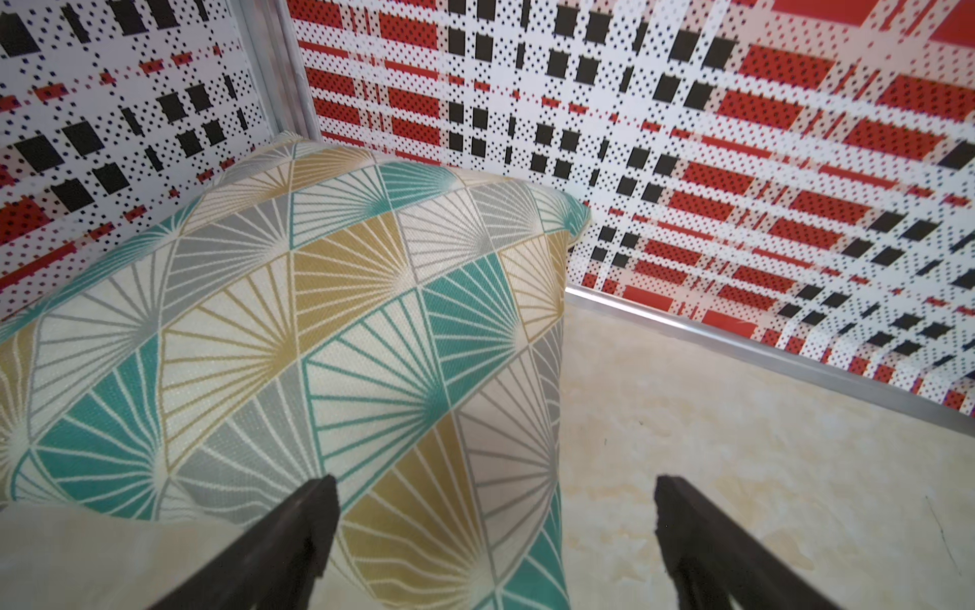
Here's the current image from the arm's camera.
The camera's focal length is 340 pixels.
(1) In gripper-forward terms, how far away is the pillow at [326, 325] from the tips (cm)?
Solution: 10.0 cm
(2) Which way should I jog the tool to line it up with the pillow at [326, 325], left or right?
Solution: left
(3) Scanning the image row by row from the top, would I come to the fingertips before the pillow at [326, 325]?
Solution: no
